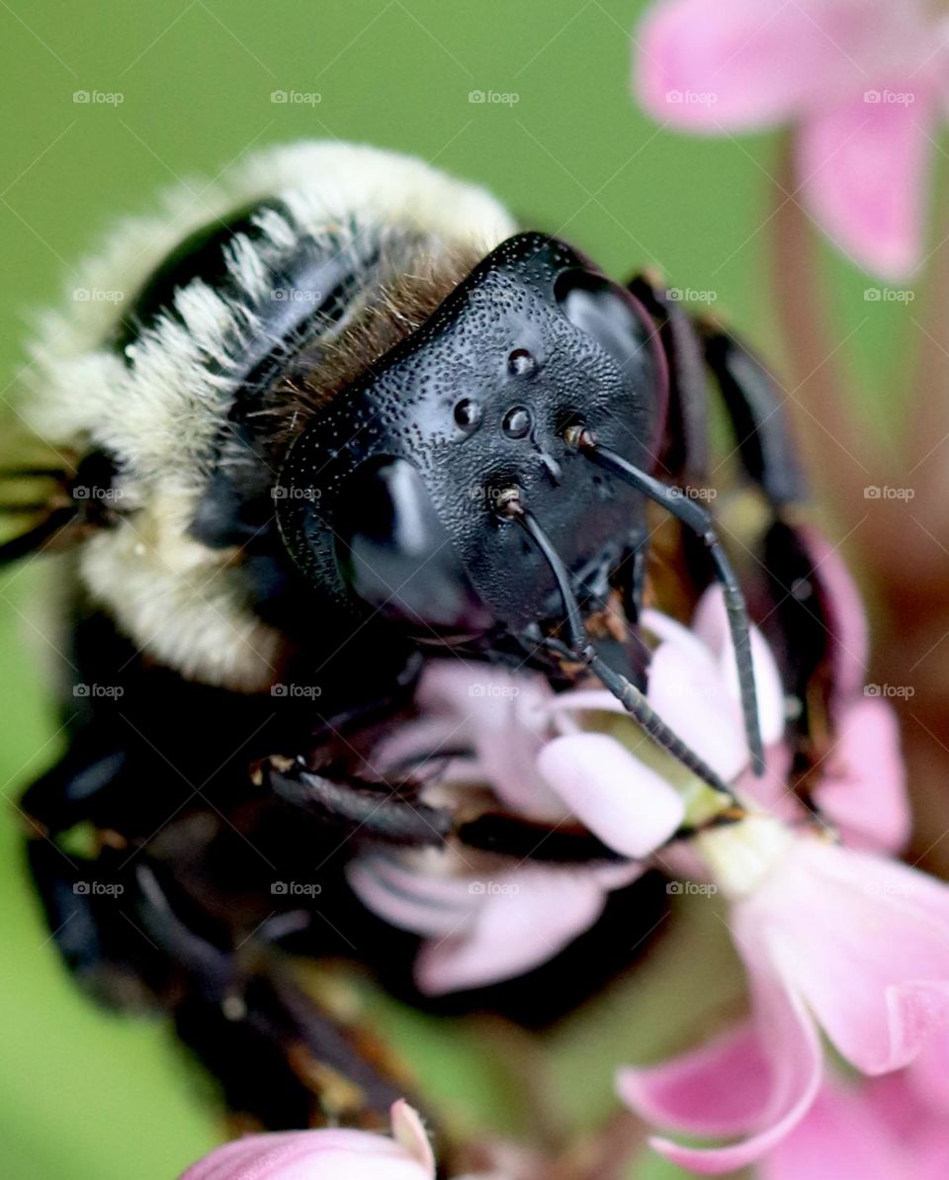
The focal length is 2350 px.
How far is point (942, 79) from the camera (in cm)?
4.1
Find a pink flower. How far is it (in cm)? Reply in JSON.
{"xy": [532, 789], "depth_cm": 3.4}
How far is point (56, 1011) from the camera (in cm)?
3.8
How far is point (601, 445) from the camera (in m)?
0.030
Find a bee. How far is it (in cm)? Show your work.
Position in the image: (332, 561)
Opposite edges: (156, 1007), (502, 207)
Size in pixels = sqrt((502 - 156)^2 + (1007 - 207)^2) = 872 px
Real size ≈ 1.2 cm
Distance = focal length * real size / size in pixels = 2350 * 1.2 / 872 = 3.2 cm
